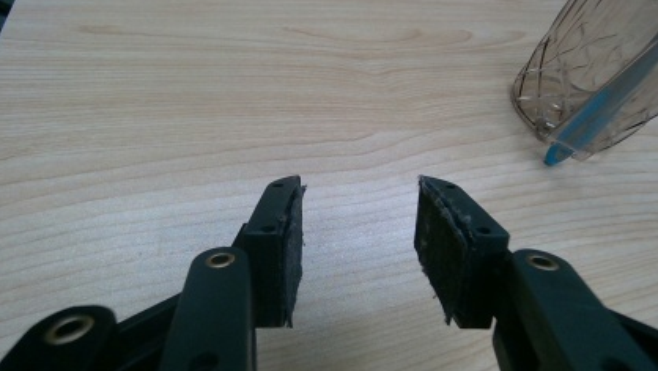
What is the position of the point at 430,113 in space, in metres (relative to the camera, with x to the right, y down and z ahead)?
(0.059, -0.042, 0.199)

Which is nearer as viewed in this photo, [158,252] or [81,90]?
[158,252]

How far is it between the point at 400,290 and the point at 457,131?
0.337ft

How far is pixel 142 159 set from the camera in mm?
152

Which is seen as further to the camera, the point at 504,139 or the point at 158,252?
the point at 504,139

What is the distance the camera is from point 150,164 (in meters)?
0.152

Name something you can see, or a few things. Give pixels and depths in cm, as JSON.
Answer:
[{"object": "cup", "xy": [592, 74], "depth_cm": 16.3}, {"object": "blue toothbrush handle", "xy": [598, 107], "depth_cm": 15.8}]

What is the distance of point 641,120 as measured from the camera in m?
0.171

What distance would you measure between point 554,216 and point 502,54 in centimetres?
13.5

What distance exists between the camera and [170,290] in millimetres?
124

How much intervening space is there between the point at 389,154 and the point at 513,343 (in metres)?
0.120

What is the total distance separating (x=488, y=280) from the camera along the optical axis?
75 millimetres

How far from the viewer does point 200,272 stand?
2.57 inches

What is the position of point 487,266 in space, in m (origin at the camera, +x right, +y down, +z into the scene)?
(0.034, 0.018, 0.074)

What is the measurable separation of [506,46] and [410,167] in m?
0.154

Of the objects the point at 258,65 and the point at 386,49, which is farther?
the point at 386,49

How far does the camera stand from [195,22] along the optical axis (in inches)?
8.37

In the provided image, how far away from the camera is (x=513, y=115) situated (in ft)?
0.691
